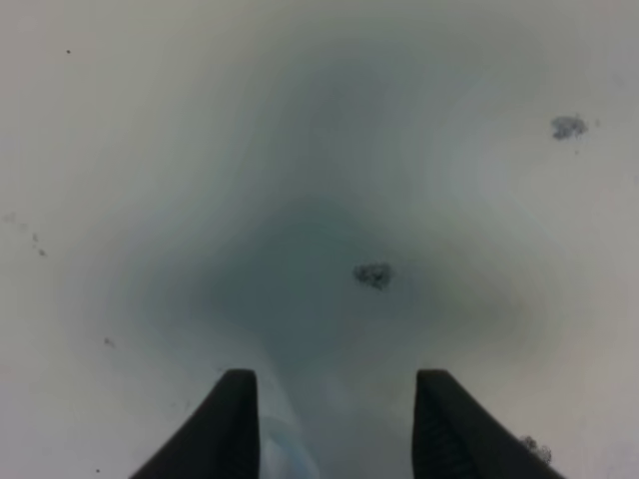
Can you tell how far the surface at x=398, y=109 is from the camera?
I'd say 8.5 inches.
Can you tell how far the surface at x=82, y=361 is from the camera?
I'd say 8.8 inches.
Can you tell how far the surface at x=503, y=34 is from the camera?
I'd say 8.4 inches.
Can you tell how far the surface at x=146, y=67 is from the camera?
I'd say 8.8 inches.
Can you tell how far the surface at x=273, y=426 is from the camera?
I'd say 8.6 inches.
Can you tell how far the surface at x=191, y=389 is from the camera?
I'd say 8.7 inches.
